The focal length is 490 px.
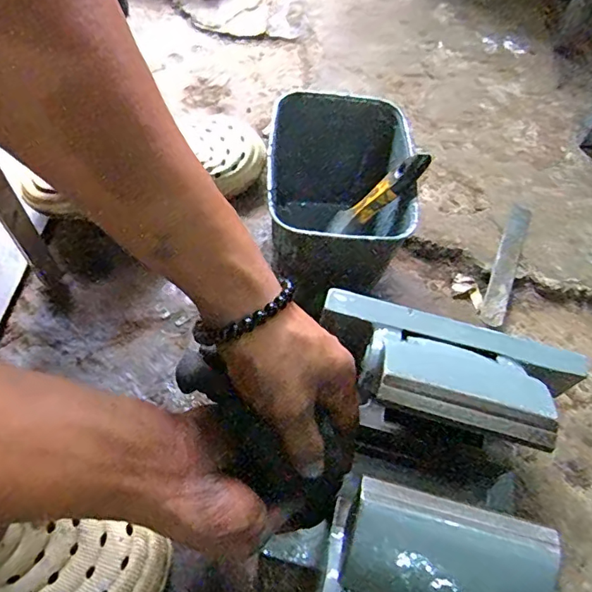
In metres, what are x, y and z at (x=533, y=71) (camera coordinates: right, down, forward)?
(0.357, -0.338, 0.738)

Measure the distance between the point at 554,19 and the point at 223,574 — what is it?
0.970 m

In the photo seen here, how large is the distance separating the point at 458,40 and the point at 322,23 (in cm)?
22.5

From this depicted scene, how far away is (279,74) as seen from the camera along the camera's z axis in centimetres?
74.2

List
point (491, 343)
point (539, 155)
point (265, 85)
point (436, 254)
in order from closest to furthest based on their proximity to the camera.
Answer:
point (491, 343), point (436, 254), point (539, 155), point (265, 85)

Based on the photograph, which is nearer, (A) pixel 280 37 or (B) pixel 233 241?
(B) pixel 233 241

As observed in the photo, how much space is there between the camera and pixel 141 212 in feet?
0.739

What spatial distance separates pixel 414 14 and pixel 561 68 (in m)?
0.253

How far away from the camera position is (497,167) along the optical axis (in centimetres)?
62.8

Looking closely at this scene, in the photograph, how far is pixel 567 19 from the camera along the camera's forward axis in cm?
81.1

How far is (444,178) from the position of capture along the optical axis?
612 millimetres

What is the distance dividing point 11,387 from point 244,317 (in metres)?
0.108

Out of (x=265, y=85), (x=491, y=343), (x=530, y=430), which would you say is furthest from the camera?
(x=265, y=85)

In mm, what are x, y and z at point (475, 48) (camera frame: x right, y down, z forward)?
(286, -394, 783)

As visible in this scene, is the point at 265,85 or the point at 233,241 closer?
the point at 233,241

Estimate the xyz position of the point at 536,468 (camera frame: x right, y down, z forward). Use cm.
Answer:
(22.2, 15.9, 45.4)

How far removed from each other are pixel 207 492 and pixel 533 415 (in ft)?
0.623

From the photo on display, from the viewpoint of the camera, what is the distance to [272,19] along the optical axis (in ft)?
2.672

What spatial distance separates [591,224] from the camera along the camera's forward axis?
583 millimetres

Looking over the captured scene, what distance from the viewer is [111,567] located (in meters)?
0.340

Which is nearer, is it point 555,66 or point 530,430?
point 530,430

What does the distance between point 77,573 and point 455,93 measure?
0.708 meters

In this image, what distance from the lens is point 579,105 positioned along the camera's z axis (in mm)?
695
